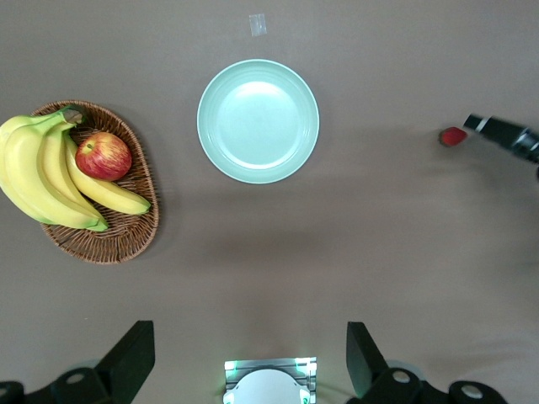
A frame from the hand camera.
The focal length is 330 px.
Depth-wise, along the approach, the pale mint-green round plate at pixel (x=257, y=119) lies in front of the fingers by 398 millimeters.
In the camera picture, the jaws need to travel toward the pale mint-green round plate by going up.
